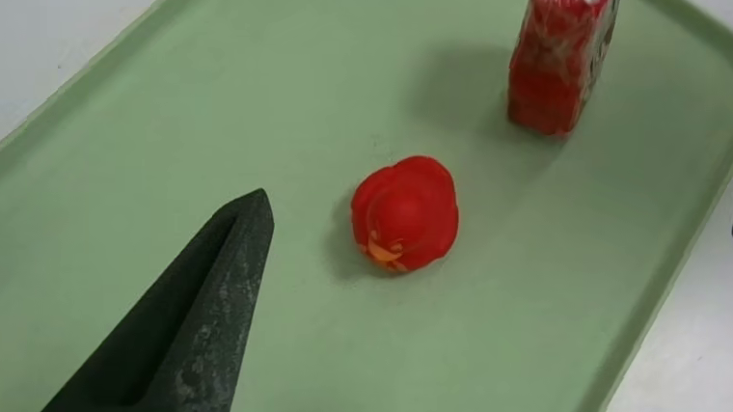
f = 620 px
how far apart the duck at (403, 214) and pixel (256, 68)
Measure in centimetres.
11.5
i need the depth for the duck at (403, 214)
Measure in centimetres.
24.1
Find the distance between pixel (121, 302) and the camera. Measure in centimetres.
26.7
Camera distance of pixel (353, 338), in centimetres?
26.3
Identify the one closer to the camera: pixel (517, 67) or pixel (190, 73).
pixel (517, 67)
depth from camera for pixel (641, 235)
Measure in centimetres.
28.2
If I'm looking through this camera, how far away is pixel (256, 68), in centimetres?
30.7
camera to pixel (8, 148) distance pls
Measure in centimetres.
28.2
